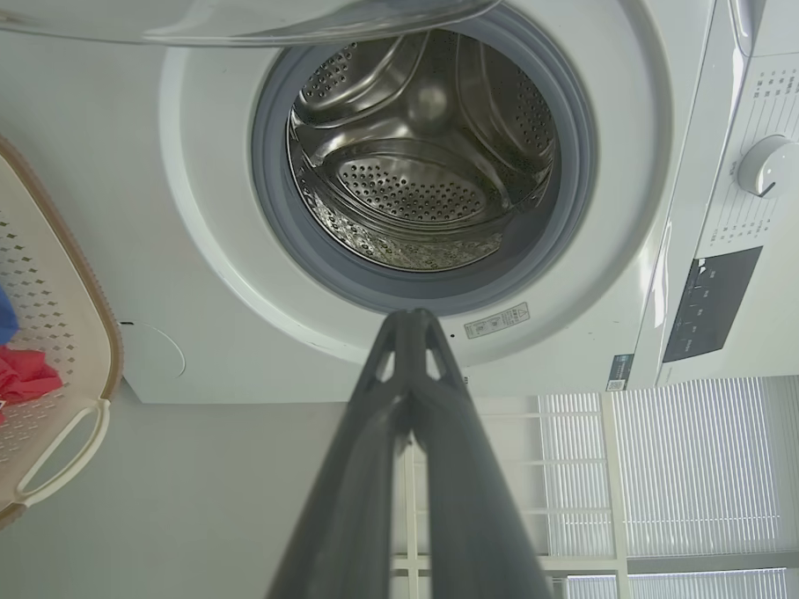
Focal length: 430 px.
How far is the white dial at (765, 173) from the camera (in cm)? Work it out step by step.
True size ≈ 5.8 cm
Endpoints: (757, 194), (782, 135)
Size in pixels = √((782 − 757)² + (194 − 135)²) = 64 px
Depth = focal length × true size ÷ size in pixels = 430 × 5.8 ÷ 64 = 39.0 cm
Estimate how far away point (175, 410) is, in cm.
76.1
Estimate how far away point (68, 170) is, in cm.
42.9
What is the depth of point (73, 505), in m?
0.554
